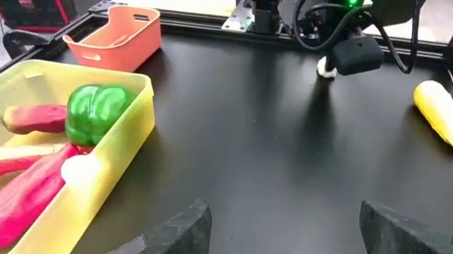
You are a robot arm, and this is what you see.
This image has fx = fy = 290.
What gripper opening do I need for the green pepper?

0.076 metres

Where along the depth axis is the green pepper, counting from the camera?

0.314 metres

